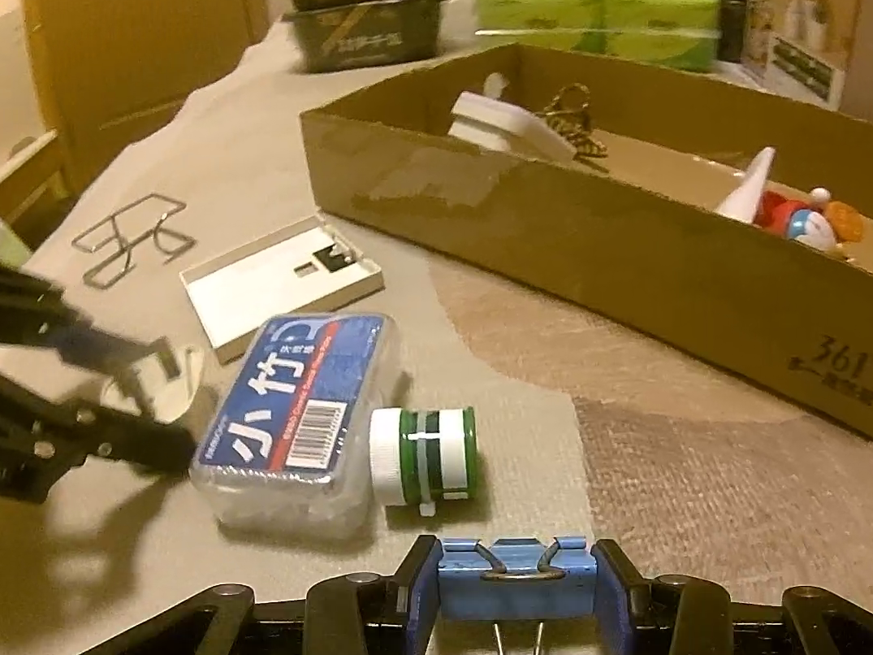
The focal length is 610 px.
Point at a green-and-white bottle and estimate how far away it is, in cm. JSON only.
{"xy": [425, 455], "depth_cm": 18.0}
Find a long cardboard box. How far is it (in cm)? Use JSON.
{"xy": [649, 252], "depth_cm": 22.4}
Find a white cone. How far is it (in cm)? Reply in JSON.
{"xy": [746, 187], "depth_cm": 28.0}
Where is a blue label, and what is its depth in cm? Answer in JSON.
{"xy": [300, 414], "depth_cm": 18.4}
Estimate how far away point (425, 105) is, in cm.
37.4
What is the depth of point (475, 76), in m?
0.400
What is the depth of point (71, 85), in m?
1.413
